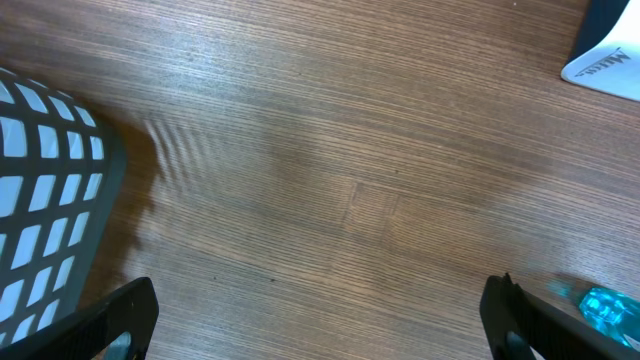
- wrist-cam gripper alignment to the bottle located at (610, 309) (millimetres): right by 224 and down by 126
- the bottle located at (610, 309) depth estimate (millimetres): 247
